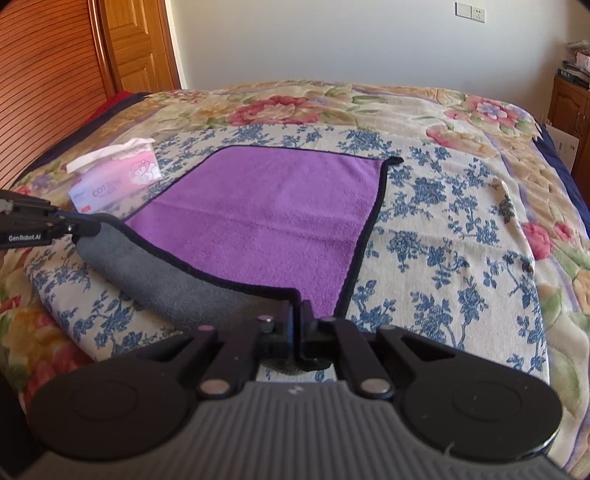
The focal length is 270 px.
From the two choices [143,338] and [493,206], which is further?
[493,206]

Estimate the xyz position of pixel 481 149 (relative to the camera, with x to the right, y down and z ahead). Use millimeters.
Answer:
(368, -184, 433)

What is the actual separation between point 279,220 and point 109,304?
192 mm

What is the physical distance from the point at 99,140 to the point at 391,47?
143.1 centimetres

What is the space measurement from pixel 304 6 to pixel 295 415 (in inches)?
67.84

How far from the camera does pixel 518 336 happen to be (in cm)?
15.7

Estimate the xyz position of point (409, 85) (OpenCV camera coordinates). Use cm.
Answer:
(63.2, -87.9, 125.6)

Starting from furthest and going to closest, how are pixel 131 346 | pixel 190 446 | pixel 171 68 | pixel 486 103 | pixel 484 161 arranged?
pixel 171 68, pixel 486 103, pixel 484 161, pixel 131 346, pixel 190 446

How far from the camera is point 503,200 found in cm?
27.9

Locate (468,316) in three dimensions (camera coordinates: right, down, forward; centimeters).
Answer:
(13.7, 6.0, 18.2)

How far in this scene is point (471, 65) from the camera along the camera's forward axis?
101.8 centimetres

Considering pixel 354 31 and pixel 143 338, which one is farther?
pixel 354 31

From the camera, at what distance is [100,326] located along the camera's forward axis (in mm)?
193

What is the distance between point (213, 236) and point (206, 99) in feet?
2.530

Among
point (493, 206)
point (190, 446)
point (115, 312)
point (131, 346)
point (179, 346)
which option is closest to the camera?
point (190, 446)

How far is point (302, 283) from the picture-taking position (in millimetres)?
218

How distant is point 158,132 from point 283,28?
1.161 meters

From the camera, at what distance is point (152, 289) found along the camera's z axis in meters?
0.195

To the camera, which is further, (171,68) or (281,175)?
(171,68)

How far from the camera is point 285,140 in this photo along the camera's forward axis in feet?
1.493

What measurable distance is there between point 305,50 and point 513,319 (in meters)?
1.652

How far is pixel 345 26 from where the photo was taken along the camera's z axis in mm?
1137

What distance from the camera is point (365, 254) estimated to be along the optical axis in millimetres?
241
